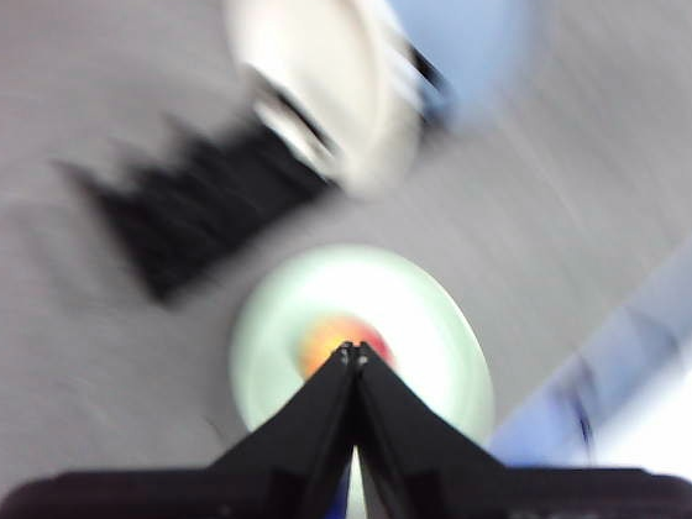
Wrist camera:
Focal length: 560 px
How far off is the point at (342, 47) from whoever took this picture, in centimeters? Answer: It's about 47.2 centimeters away.
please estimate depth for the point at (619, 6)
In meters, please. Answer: Close to 0.687 meters.
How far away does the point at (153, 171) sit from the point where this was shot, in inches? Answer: Approximately 22.0 inches.
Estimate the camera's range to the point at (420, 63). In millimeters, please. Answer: 556 millimeters from the camera.
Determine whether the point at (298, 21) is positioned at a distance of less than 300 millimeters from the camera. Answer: no
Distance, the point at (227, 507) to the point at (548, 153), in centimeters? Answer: They're about 59.6 centimeters apart.
